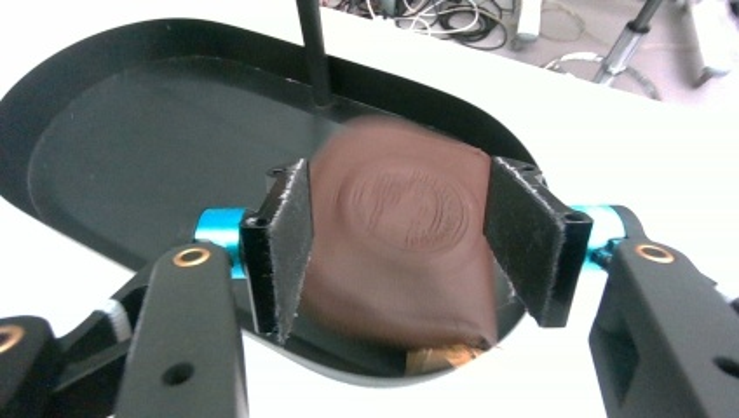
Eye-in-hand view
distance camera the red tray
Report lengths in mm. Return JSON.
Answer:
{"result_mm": null}
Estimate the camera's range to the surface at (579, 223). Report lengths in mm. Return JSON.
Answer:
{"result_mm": 77}
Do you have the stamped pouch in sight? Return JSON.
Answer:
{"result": true}
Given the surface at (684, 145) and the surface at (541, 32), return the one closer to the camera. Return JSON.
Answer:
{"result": "surface at (684, 145)"}
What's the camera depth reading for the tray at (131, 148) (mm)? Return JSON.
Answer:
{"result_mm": 221}
